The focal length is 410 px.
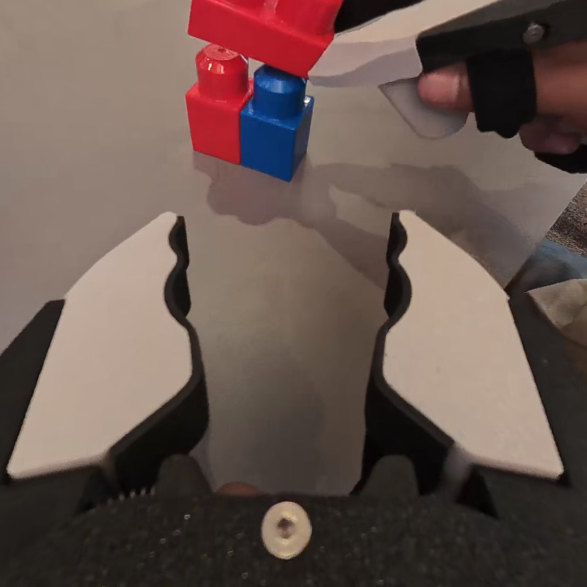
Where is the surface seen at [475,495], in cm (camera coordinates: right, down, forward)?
(2.7, 2.9, 6.5)

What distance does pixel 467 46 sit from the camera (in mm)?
132

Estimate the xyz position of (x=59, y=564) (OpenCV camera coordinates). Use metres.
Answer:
(-0.026, 0.030, 0.050)

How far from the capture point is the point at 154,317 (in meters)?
0.09

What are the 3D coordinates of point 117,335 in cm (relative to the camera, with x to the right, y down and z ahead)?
(-3.4, 0.7, 8.2)

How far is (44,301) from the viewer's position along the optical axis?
18.5 cm

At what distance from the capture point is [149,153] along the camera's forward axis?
0.767 feet

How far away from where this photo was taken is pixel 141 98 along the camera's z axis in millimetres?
256

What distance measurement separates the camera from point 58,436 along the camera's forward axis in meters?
0.07

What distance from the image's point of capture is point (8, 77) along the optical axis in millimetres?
254

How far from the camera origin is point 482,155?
0.26 metres

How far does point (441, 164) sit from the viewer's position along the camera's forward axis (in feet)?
0.83

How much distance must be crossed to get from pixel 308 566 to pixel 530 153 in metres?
0.29

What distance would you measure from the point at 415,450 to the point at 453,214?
0.625ft
